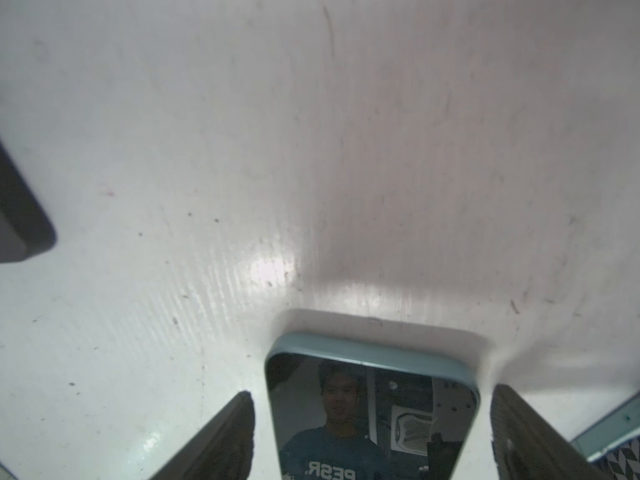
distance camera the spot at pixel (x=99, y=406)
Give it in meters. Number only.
0.146
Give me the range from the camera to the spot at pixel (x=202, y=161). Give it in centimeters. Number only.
8.0
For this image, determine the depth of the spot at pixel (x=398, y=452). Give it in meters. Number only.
0.097
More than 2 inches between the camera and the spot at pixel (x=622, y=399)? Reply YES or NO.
YES.
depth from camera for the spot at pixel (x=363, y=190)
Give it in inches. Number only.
2.8
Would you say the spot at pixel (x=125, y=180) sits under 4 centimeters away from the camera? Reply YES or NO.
NO.
